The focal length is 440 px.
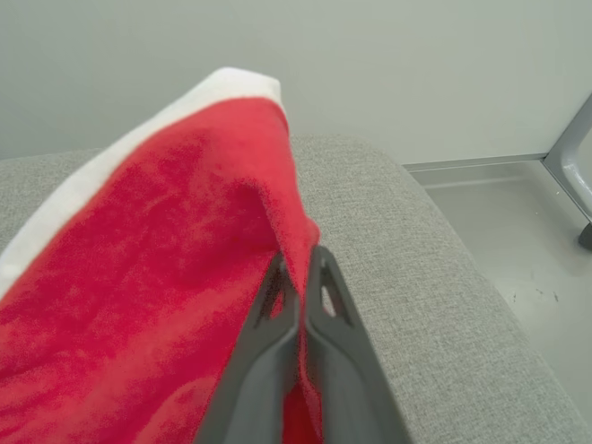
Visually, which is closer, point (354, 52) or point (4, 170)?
point (4, 170)

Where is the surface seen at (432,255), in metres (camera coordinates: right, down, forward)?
(0.085, 0.021, 0.277)

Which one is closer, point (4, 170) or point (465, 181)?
point (4, 170)

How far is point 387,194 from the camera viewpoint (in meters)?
0.312

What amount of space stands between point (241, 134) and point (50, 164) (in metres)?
0.198

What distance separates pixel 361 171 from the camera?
326 mm

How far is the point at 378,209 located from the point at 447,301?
76 millimetres

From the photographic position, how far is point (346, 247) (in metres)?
0.264

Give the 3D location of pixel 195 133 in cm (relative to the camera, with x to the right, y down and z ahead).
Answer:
(-3.0, -2.6, 13.1)

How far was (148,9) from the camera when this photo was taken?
0.483 m

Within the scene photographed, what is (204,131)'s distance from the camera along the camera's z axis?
130 millimetres

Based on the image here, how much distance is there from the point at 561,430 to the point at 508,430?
3.0cm

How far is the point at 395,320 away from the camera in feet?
0.772

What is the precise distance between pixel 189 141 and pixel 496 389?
19.5 centimetres

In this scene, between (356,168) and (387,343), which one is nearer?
(387,343)

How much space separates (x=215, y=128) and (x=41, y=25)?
1.485 ft

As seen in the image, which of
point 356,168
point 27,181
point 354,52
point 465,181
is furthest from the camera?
point 465,181

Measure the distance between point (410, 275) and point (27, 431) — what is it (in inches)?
7.85

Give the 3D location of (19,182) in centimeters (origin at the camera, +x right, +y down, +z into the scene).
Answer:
(-16.2, -2.3, 25.3)

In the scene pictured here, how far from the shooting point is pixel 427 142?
2.299 ft

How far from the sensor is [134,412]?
0.141 metres

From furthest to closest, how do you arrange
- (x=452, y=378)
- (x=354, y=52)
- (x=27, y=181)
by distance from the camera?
(x=354, y=52)
(x=27, y=181)
(x=452, y=378)

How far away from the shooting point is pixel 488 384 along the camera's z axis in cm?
22.4
